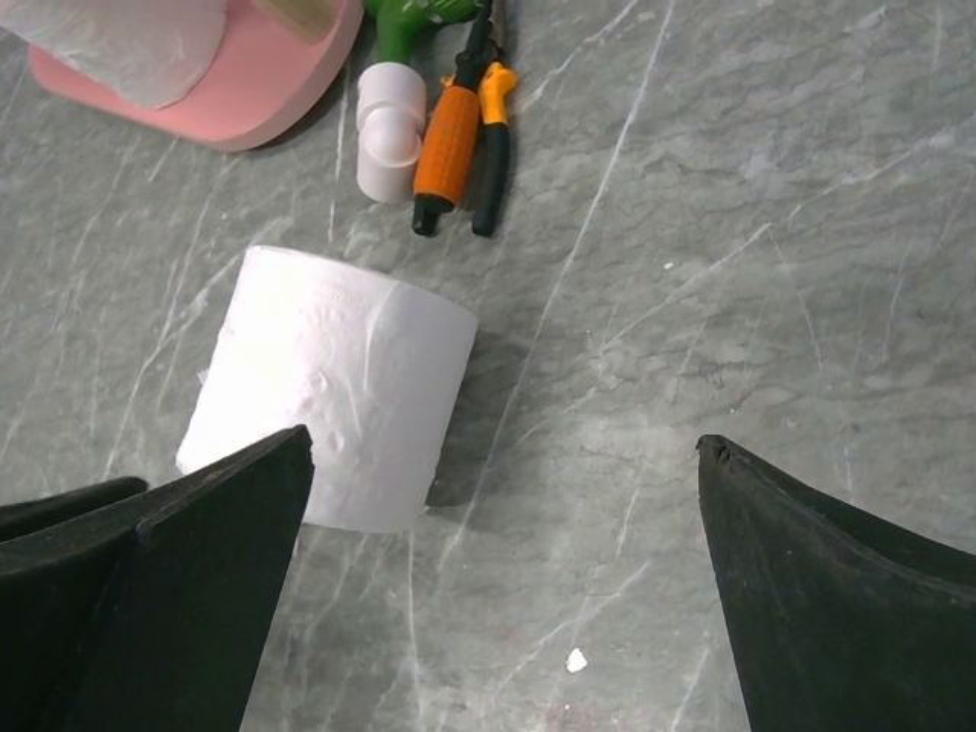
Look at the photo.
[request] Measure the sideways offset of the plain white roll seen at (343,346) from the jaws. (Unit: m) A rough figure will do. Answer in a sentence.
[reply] Seen from the wrist camera, the plain white roll seen at (343,346) is offset from the fingertips by 0.07 m to the left.
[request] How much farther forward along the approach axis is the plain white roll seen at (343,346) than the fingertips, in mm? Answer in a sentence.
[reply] Along the tool axis, the plain white roll seen at (343,346) sits beyond the tool tip by 90 mm.
